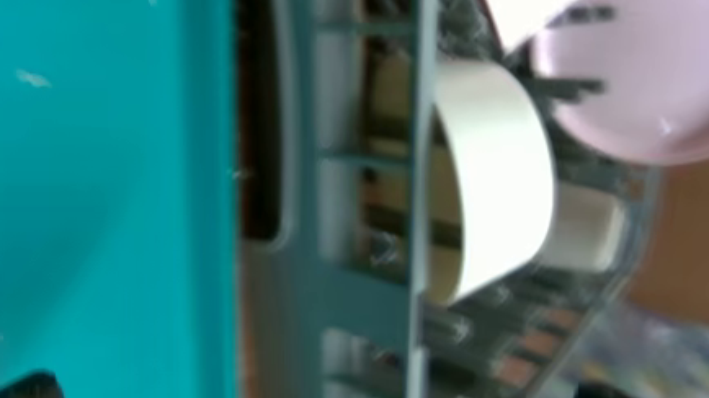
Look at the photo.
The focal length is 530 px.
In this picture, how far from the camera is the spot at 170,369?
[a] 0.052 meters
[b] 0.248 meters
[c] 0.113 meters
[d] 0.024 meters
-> b
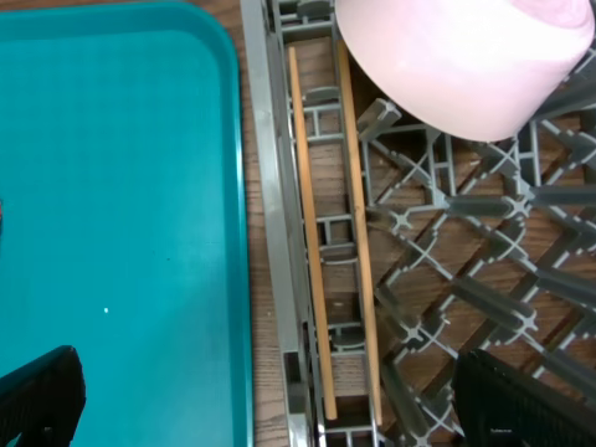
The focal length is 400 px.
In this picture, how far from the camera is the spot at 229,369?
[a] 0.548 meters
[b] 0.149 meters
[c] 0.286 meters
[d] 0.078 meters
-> c
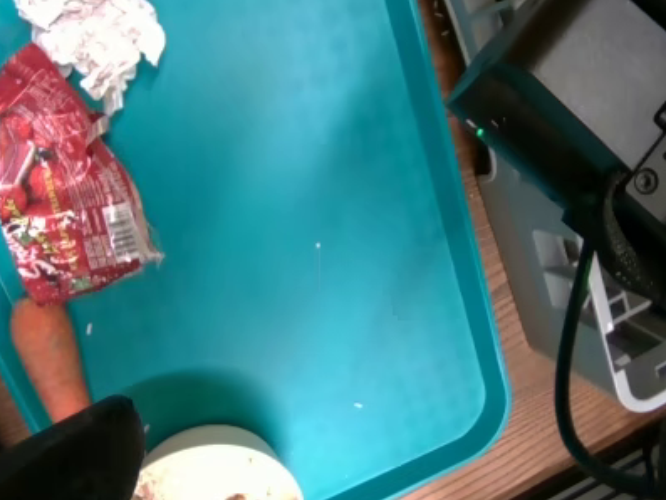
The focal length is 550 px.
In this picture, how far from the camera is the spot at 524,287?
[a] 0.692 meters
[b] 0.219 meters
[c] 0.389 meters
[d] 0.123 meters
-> c
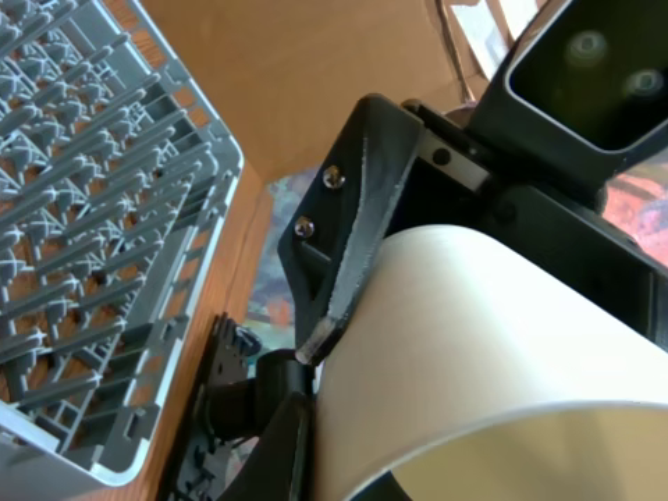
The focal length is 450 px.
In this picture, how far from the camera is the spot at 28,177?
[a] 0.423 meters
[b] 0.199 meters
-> a
